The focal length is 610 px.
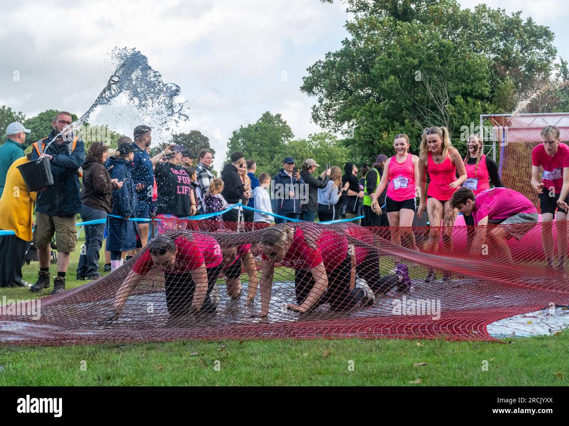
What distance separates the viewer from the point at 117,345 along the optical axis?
4614 mm

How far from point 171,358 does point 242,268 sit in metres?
1.34

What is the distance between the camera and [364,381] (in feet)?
11.3

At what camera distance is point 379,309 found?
5.26 meters

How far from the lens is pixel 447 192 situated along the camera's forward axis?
8.16 meters

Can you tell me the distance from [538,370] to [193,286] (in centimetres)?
283

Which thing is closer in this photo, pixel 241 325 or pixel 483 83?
pixel 241 325

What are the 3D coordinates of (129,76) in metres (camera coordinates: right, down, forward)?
(-2.14, -1.88, 8.39)

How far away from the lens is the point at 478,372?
3550 mm

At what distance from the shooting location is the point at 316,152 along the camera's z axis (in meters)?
67.6

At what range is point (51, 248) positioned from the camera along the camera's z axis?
11978 millimetres

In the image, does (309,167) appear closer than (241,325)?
No

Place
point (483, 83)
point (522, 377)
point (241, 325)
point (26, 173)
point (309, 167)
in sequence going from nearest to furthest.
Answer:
point (522, 377) → point (241, 325) → point (26, 173) → point (309, 167) → point (483, 83)

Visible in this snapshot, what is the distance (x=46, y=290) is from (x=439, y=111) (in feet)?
98.4

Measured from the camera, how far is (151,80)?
872 cm

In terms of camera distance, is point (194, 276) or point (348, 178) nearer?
point (194, 276)

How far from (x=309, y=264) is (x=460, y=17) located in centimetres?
3529

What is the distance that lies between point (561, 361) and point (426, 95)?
32.0 m

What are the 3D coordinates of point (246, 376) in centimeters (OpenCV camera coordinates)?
(-22, 97, 360)

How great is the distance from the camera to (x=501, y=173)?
16.6m

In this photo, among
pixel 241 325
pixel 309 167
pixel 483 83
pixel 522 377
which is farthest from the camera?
pixel 483 83

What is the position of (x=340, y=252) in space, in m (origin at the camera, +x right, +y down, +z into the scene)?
(0.49, 0.34, 5.24)

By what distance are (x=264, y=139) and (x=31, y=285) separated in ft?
230
